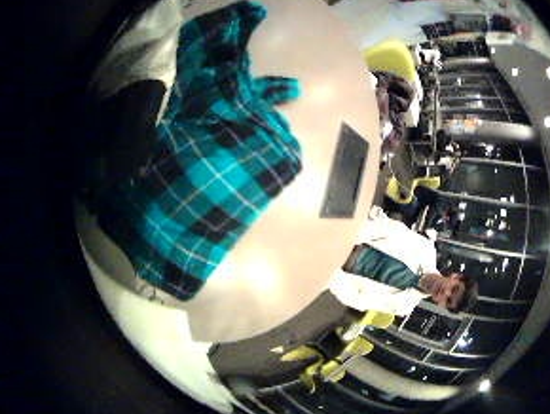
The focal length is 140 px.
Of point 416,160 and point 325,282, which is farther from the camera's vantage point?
point 416,160

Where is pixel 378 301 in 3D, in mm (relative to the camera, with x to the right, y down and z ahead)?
(448, 505, 529)

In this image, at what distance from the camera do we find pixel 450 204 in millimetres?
890

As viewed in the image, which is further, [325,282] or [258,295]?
[325,282]

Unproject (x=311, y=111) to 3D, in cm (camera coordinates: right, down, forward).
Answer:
(6.0, -18.3, 22.9)

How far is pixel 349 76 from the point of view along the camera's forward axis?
23.0 centimetres

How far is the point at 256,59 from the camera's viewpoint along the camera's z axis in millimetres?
162

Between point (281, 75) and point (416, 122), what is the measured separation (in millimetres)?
2845

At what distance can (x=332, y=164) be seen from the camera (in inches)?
11.23

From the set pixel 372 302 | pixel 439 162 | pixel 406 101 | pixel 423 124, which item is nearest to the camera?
pixel 406 101

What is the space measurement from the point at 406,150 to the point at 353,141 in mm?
3038

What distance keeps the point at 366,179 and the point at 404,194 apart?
211.0 centimetres

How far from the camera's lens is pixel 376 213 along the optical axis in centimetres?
133.3

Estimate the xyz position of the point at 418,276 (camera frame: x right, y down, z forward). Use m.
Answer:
(0.649, 0.406, 0.447)

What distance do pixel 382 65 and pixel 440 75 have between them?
6.429 meters

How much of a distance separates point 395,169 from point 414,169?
1.522 meters

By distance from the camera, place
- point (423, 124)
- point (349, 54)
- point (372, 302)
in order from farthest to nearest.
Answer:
point (423, 124)
point (372, 302)
point (349, 54)

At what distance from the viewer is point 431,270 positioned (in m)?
0.405

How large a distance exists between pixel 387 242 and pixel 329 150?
2.138 ft

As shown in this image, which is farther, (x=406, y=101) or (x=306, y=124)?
(x=406, y=101)

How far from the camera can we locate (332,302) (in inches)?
73.13

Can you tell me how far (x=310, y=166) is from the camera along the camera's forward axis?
264 millimetres

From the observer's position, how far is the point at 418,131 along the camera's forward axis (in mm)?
1925
